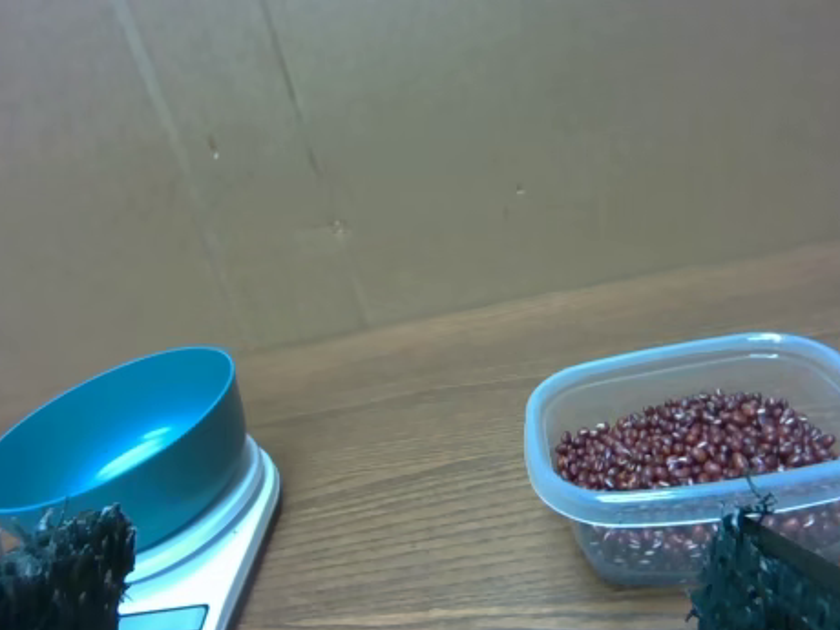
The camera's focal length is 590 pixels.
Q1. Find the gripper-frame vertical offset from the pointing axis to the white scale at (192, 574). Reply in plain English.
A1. According to the wrist camera, the white scale at (192, 574) sits relative to the claw's center line at 207 mm down.

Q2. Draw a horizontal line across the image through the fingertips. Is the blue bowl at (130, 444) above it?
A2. Yes.

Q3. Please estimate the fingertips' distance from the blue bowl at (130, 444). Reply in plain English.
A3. The straight-line distance between the gripper tips and the blue bowl at (130, 444) is 420 mm.

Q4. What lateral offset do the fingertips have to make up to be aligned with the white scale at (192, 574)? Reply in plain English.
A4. With respect to the gripper tips, the lateral displacement of the white scale at (192, 574) is 138 mm to the left.

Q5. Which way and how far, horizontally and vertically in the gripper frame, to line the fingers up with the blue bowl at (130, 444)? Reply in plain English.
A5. In the gripper's own frame, pointing the fingers straight at the blue bowl at (130, 444) calls for a shift of 224 mm to the left and 196 mm down.

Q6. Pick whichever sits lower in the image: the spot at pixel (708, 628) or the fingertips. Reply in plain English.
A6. The spot at pixel (708, 628) is lower in the image.

